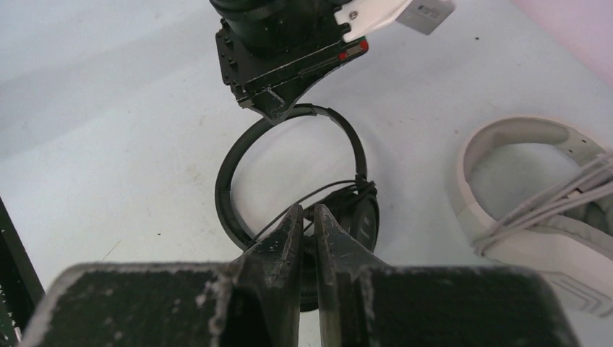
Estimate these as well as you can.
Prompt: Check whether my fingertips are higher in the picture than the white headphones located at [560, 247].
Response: Yes.

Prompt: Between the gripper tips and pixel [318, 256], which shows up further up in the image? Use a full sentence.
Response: In the image, the gripper tips appear further up.

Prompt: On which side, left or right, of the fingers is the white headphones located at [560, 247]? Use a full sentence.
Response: With respect to the fingers, the white headphones located at [560, 247] are located on the right.

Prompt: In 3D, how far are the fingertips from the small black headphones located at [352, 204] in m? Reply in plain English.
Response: Distance from the fingertips to the small black headphones located at [352, 204]: 0.123 m.

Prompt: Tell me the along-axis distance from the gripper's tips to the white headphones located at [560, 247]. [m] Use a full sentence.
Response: The approach-axis offset between the TCP and the white headphones located at [560, 247] is 0.031 m.

